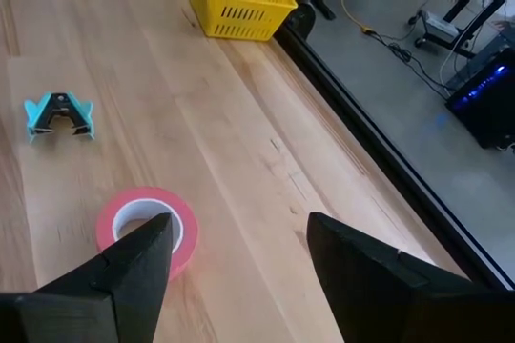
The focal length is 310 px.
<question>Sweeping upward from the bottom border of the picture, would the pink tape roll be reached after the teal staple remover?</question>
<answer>no</answer>
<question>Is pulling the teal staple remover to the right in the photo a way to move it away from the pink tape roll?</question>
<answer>no</answer>
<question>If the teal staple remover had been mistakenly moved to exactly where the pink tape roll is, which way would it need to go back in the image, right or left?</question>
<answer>left</answer>
